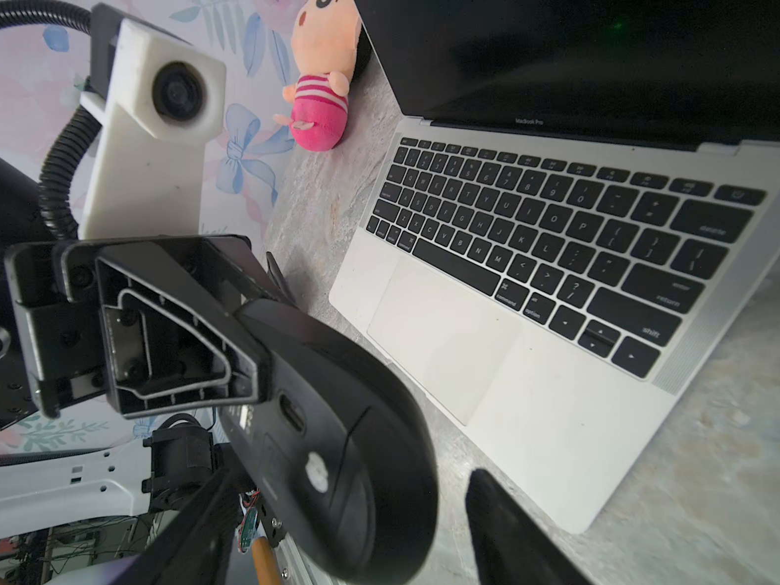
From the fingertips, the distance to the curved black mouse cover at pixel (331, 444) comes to 1.9 cm.
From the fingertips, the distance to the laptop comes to 23.7 cm.
